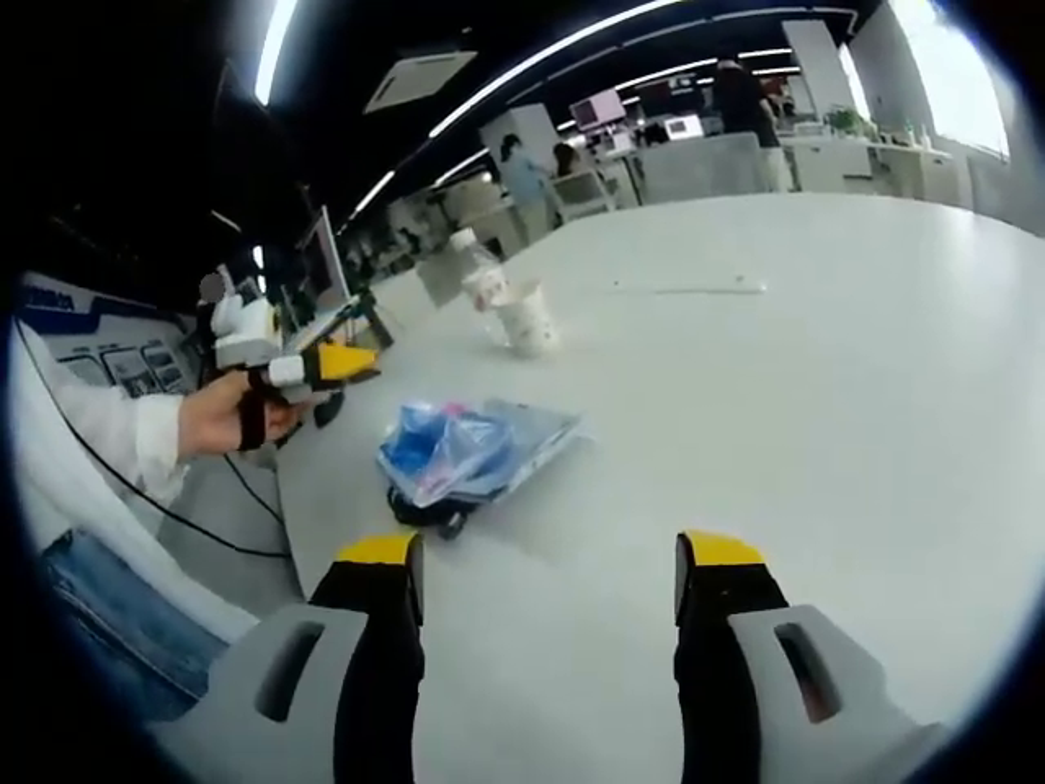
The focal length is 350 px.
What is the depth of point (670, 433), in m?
0.255
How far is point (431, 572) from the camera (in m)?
0.232
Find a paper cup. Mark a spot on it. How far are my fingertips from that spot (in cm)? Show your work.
Where the fingertips would meet: at (570, 522), depth ≈ 12.8 cm
Paper cup: at (524, 314), depth ≈ 40.7 cm
Ahead = object depth - fingertip depth = 40.7 - 12.8 = 27.9 cm
Right of the fingertips ≈ -3.1 cm
Down from the fingertips ≈ -13.5 cm
Distance = √(ahead² + right² + down²) = √(27.9² + (-3.1)² + (-13.5)²) = 31.1 cm
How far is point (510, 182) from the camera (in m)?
3.354
